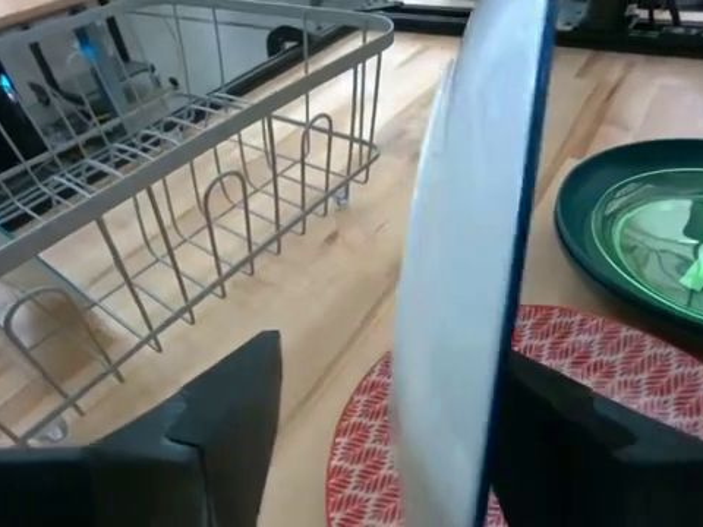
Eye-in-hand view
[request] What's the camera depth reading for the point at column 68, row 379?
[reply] Around 29.8 centimeters
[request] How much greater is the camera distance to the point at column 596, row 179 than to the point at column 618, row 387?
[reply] Around 10.4 centimeters
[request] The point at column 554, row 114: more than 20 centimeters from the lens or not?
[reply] Yes
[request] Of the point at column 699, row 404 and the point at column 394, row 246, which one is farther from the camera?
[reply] The point at column 394, row 246
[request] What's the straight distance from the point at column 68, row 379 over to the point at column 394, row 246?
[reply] Around 24.6 centimeters
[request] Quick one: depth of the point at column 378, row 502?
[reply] Around 22.4 centimeters
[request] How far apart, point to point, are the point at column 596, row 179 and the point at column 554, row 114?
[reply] Around 17.3 centimeters
